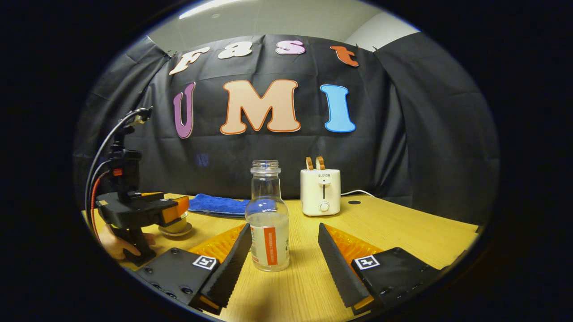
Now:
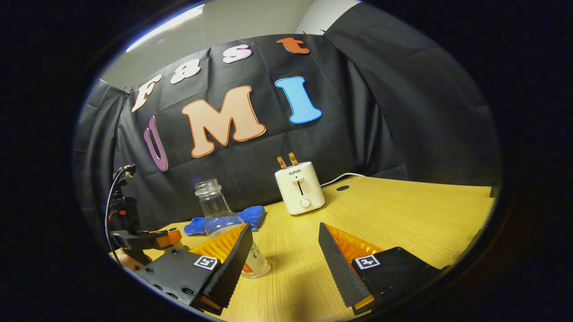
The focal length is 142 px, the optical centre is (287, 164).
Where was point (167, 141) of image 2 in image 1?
[197, 110]
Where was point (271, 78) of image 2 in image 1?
[317, 81]
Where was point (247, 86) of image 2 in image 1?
[294, 81]
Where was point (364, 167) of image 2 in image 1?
[376, 189]
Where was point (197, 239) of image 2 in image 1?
[199, 218]
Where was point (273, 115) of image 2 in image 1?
[311, 116]
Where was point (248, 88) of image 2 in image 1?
[294, 84]
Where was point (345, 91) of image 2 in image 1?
[381, 113]
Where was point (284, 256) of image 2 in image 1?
[302, 253]
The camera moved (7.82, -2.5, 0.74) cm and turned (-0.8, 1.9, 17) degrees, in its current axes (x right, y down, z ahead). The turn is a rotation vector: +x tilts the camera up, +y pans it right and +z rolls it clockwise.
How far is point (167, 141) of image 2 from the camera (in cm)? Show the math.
Match in image 1: (197, 110)
Lens distortion: too large to triangulate
Depth by eye ~ 55.5 cm
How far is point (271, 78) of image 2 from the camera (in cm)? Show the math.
Match in image 1: (317, 81)
Lens distortion: too large to triangulate
Depth by eye ~ 62.1 cm
